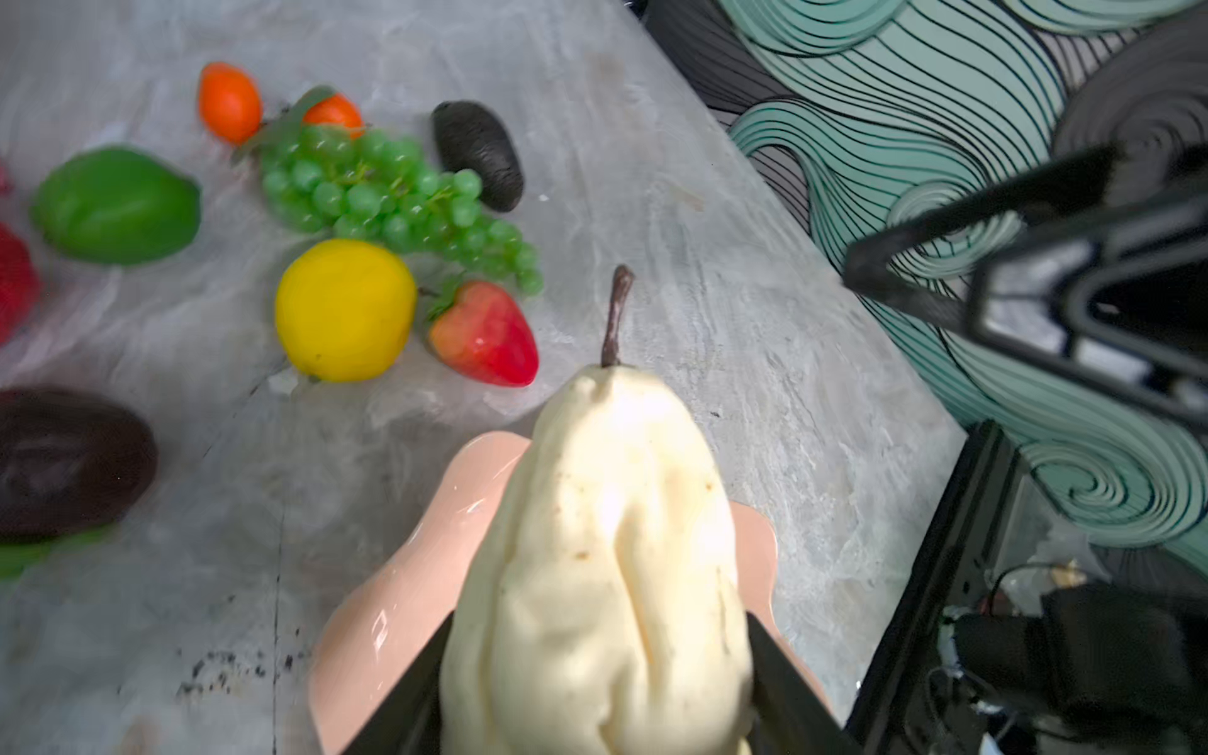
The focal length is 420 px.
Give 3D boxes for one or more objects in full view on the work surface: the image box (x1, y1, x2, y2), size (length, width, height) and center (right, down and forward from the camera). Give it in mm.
- yellow round fruit: [275, 240, 417, 382], [69, 62, 57], [-147, -26, 245] mm
- red fruit: [428, 281, 539, 387], [68, 48, 49], [-77, -17, 278] mm

